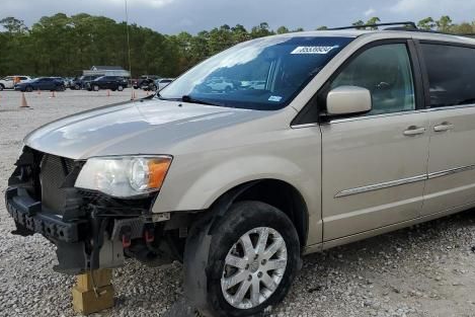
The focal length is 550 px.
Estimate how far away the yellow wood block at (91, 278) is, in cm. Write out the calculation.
Edges: (75, 281), (112, 278)
Actual size ≈ 23.2 cm
Size in pixels = sqrt((112 - 75)^2 + (281 - 278)^2) = 37 px
Distance = focal length * actual size / size in pixels = 550 * 23.2 / 37 = 344.9 cm
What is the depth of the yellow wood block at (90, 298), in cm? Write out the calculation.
Edges: (72, 300), (114, 300)
Actual size ≈ 27.4 cm
Size in pixels = 114 - 72 = 42 px
Distance = focal length * actual size / size in pixels = 550 * 27.4 / 42 = 358.8 cm
